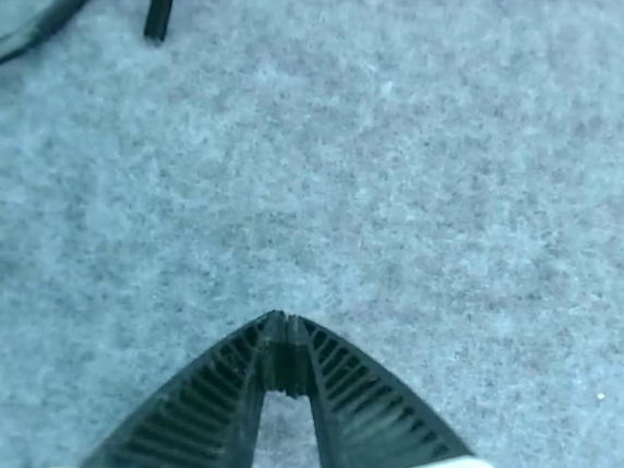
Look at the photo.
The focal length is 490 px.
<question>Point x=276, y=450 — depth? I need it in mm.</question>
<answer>125</answer>
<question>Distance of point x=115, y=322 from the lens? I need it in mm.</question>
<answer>124</answer>
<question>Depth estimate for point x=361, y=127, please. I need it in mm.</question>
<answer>138</answer>
